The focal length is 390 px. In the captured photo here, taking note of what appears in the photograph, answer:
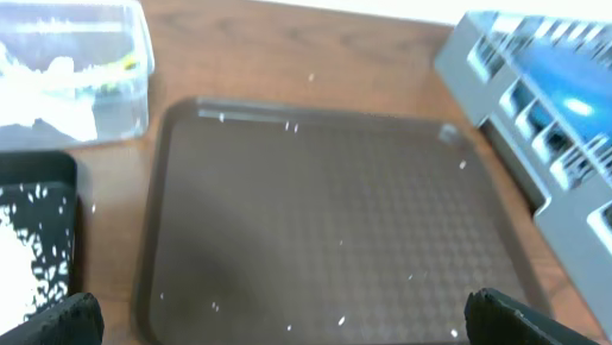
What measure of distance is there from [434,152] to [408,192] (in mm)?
90

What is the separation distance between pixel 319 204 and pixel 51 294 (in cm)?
26.5

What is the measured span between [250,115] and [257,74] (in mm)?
89

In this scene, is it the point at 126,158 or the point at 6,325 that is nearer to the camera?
the point at 6,325

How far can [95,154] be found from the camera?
39.9cm

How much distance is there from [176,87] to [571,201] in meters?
0.492

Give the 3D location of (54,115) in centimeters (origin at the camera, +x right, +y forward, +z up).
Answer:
(-24.6, 36.2, 5.5)

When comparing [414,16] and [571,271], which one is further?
[414,16]

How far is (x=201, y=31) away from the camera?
0.576m

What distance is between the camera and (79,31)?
0.423m

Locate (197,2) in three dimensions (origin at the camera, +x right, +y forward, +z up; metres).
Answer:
(-0.177, 0.621, 0.277)

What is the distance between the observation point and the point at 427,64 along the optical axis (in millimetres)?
665

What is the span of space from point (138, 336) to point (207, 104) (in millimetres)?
278

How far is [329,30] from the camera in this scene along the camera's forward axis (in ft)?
2.168

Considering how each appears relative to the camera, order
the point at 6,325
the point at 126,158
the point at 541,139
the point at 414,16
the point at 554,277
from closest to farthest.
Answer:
the point at 6,325 < the point at 126,158 < the point at 554,277 < the point at 541,139 < the point at 414,16

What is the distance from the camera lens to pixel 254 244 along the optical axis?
1.249ft

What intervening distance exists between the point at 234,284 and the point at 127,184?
15.2cm

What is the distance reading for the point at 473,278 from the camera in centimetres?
42.0

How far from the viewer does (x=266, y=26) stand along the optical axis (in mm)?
626

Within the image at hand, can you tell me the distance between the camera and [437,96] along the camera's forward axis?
2.018ft

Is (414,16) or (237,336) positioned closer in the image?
(237,336)

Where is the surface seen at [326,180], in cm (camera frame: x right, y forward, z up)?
(2.3, 45.4, -0.9)

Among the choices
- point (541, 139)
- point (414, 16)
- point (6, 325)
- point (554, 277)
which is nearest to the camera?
point (6, 325)
